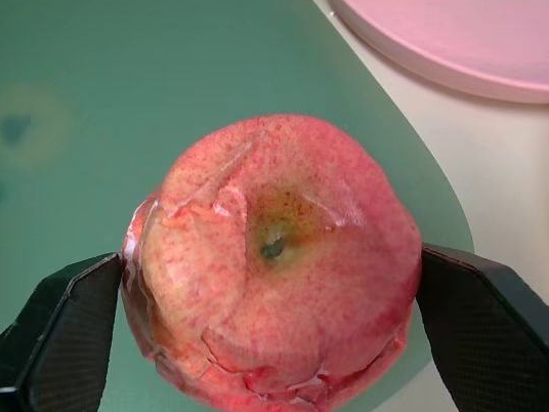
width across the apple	6.5cm.
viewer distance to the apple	8.3cm.
